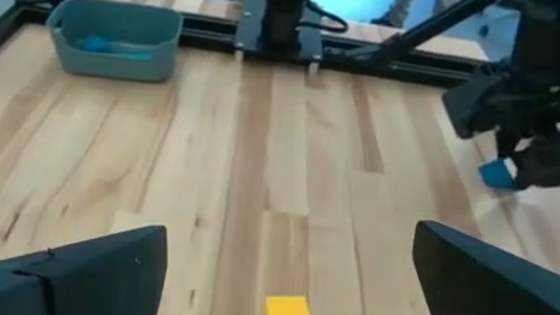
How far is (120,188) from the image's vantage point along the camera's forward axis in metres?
0.426

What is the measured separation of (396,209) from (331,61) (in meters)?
0.276

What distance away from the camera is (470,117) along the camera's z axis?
0.459 meters

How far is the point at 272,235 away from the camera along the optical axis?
1.374 feet

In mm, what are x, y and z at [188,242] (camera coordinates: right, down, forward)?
(-80, 74, 394)

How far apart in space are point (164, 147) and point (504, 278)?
437 millimetres

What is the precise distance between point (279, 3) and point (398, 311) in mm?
417

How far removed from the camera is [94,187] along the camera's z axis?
0.421m

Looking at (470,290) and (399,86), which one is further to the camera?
(399,86)

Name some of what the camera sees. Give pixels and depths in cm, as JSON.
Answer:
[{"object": "blue cube", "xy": [494, 174], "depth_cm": 53.6}]

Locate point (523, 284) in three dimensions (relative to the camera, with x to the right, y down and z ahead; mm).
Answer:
(38, 20, 74)

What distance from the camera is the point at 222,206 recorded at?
433 mm

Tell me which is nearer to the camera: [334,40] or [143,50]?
[143,50]

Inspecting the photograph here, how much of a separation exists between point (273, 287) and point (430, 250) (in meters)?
0.293

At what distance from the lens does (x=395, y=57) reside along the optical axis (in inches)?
26.39

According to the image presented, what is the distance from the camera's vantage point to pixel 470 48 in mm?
804

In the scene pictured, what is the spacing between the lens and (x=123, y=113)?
20.12 inches

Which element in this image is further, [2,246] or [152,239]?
[2,246]
